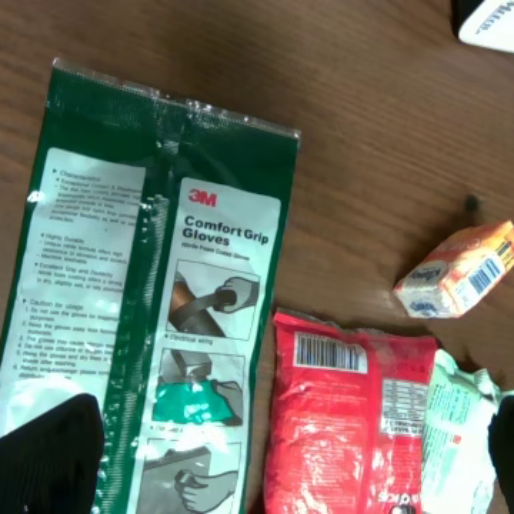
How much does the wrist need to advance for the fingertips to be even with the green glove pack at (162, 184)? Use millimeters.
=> 175
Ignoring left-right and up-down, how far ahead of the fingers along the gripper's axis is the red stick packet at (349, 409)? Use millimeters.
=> 128
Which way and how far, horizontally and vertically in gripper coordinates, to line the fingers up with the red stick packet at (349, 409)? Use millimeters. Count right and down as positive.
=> (32, 120)
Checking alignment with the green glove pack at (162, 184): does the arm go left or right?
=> left
